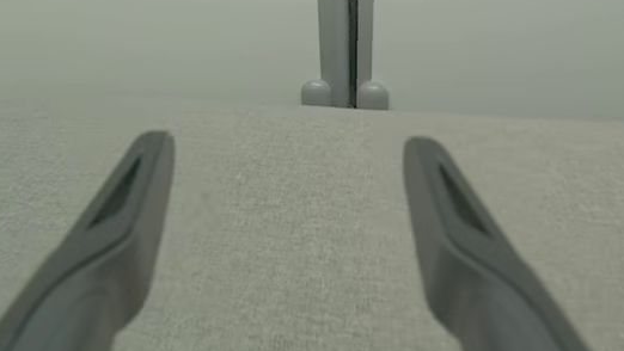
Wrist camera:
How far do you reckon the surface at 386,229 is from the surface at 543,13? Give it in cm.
Straight line: 42.1 cm.
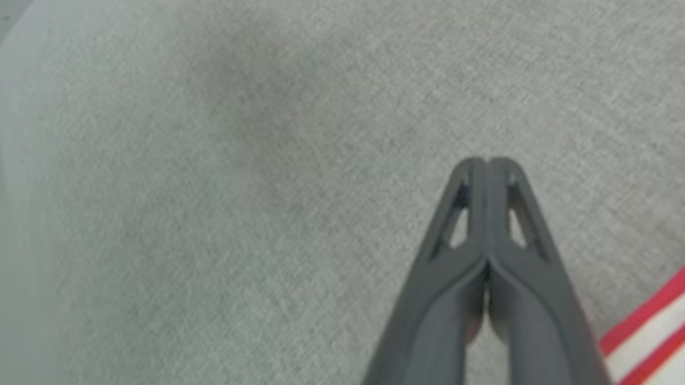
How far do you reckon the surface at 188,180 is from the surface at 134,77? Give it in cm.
Straight line: 9.1 cm.
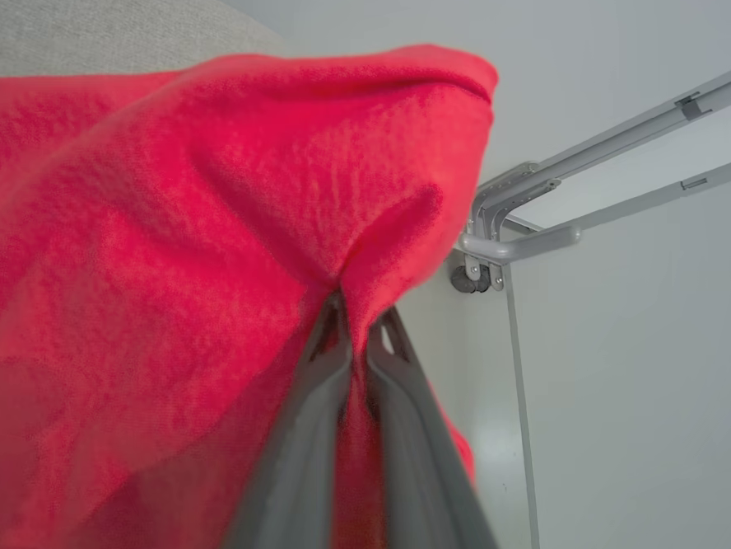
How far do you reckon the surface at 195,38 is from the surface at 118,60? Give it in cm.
Straight line: 5.6 cm.
